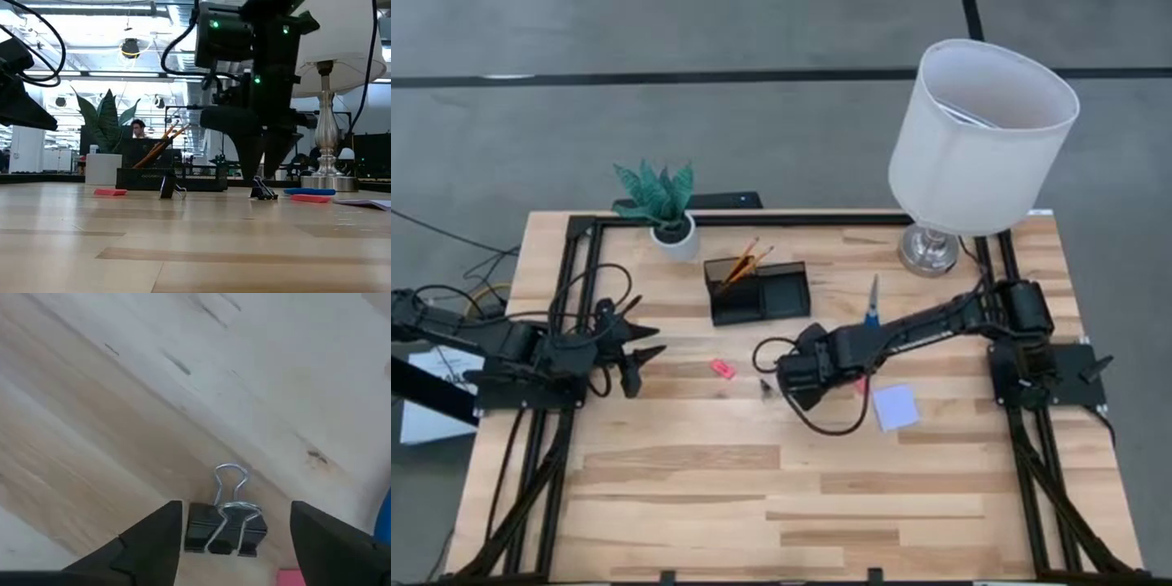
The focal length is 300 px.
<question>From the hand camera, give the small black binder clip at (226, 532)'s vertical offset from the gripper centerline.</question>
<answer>down 0.6 inches</answer>
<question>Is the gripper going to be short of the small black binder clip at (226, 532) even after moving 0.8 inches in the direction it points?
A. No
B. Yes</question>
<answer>A.</answer>
